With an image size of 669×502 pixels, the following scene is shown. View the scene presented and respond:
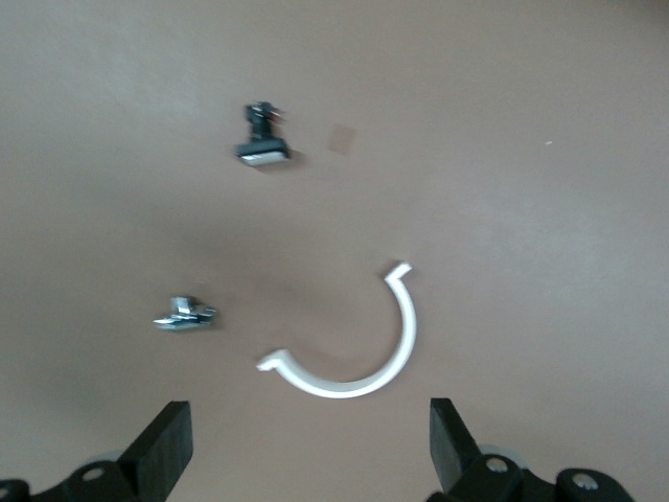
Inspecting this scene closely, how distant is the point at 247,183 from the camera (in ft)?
1.46

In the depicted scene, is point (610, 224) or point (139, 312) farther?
point (139, 312)

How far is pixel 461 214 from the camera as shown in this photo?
1.409ft

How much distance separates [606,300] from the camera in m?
0.42

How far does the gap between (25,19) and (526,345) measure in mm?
659

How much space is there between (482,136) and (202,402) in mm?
432

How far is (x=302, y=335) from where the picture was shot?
0.46 meters

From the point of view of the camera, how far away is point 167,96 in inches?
17.51

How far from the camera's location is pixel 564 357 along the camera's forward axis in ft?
1.42

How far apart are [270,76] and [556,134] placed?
0.31 metres

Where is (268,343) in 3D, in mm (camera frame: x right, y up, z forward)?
(-79, -100, 460)

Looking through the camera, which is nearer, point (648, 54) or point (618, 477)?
point (648, 54)

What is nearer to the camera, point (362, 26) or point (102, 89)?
point (362, 26)

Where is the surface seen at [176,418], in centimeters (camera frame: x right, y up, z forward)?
(-5.5, -5.5, 13.6)

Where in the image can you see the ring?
(390, 370)

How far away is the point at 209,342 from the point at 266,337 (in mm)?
67

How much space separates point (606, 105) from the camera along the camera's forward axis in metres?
0.41

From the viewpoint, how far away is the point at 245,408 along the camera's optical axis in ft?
1.54
